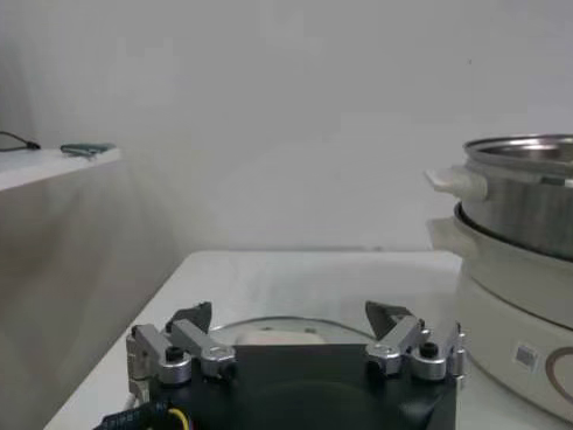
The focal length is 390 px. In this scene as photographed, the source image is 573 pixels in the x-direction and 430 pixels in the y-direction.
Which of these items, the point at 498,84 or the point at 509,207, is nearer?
the point at 509,207

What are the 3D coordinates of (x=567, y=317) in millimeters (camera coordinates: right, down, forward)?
(218, 79, 308)

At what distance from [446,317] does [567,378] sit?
19.6 centimetres

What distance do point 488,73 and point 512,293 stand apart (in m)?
0.437

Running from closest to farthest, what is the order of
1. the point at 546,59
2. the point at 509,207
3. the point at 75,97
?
1. the point at 509,207
2. the point at 546,59
3. the point at 75,97

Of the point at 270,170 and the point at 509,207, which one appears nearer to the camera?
the point at 509,207

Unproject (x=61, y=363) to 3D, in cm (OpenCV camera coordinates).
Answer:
(-53.5, 35.3, 87.5)

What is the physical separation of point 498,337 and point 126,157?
26.06 inches

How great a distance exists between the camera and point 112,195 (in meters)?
0.750

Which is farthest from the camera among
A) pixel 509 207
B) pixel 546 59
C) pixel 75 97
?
pixel 75 97

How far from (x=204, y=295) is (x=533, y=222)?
1.423ft

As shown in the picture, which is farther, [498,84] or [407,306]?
[498,84]

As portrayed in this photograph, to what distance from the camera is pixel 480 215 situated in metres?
0.372

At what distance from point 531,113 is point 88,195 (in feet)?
2.677

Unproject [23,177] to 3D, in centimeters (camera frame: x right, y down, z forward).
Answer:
(-28.6, -4.1, 40.2)

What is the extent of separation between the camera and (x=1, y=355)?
881 millimetres

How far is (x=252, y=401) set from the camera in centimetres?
13.6

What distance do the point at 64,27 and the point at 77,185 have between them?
11.32 inches

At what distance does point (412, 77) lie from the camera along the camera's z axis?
2.127 ft

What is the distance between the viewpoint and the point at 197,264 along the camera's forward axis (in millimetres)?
695

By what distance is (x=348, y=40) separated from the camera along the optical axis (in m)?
0.639

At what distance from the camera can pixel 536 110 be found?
64.6cm

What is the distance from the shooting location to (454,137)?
67.0 cm
